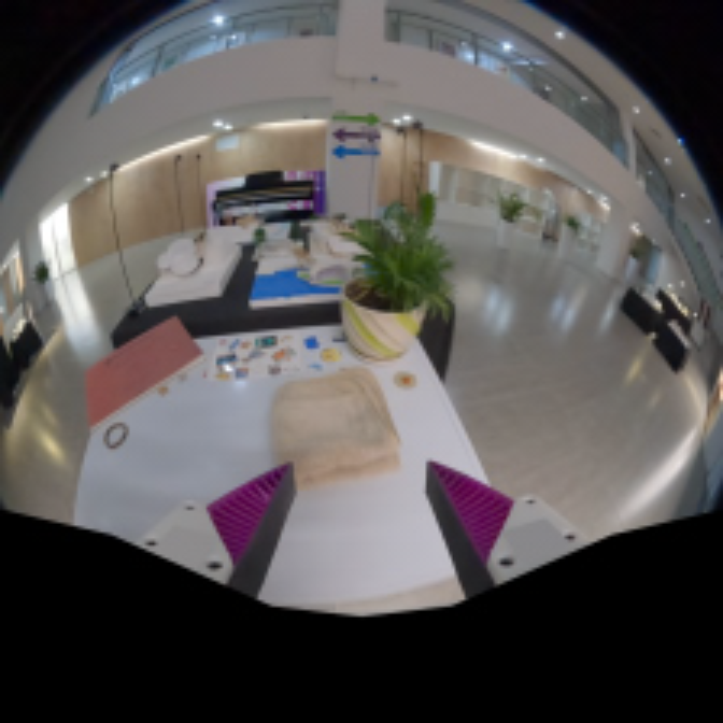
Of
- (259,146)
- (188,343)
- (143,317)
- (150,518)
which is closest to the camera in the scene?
(150,518)

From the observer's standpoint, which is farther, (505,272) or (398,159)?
(398,159)

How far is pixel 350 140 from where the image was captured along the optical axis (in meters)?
2.598

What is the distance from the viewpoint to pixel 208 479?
0.387 m

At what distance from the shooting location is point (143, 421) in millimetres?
449

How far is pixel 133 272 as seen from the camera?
3.094 metres

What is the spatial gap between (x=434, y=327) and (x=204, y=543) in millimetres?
932

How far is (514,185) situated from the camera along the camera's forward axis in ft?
16.199

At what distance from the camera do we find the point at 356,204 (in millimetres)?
3176

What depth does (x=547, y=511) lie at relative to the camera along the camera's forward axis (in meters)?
0.081

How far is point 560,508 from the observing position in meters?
1.083

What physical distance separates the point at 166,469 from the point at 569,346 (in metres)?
3.064

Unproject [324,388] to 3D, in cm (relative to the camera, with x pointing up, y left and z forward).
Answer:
(-5.5, 7.2, 53.7)

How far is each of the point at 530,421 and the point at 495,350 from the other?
73.2 centimetres

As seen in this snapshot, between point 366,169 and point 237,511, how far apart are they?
3672 mm

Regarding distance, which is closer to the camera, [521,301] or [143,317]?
[143,317]

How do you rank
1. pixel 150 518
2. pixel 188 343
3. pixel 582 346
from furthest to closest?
pixel 582 346 > pixel 188 343 > pixel 150 518

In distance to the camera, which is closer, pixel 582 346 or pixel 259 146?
pixel 582 346

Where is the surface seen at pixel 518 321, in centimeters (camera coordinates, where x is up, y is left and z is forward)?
(39.1, -155.5, 249.6)

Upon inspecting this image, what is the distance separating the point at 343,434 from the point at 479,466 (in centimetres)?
24.7

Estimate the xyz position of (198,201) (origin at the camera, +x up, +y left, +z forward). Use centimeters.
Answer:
(312.8, 322.4, 419.6)

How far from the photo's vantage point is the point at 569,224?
14.222ft

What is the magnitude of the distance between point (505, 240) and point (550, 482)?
14.907 feet
